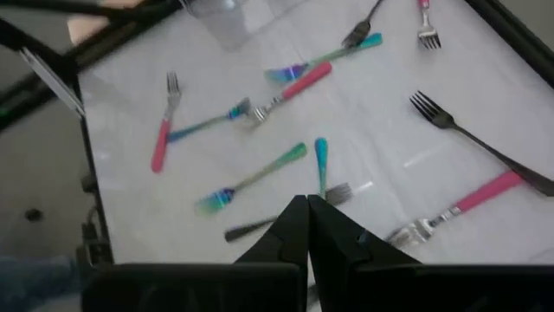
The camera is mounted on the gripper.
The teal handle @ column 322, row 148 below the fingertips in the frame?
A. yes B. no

B. no

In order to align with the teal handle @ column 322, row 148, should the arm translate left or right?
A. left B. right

B. right

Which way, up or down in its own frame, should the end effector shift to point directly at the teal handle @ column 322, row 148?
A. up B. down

B. down

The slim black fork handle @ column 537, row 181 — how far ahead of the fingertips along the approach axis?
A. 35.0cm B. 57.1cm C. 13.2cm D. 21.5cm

D. 21.5cm

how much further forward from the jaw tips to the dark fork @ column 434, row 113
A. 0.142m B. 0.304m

B. 0.304m

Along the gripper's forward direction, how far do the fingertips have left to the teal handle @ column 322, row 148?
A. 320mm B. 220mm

A. 320mm

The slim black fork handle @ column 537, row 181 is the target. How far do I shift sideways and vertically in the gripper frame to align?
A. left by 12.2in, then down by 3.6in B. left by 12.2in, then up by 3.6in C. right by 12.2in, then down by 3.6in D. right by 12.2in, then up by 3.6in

C. right by 12.2in, then down by 3.6in

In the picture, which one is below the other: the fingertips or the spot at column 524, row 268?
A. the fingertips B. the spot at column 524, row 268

B. the spot at column 524, row 268

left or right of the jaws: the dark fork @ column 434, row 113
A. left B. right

B. right

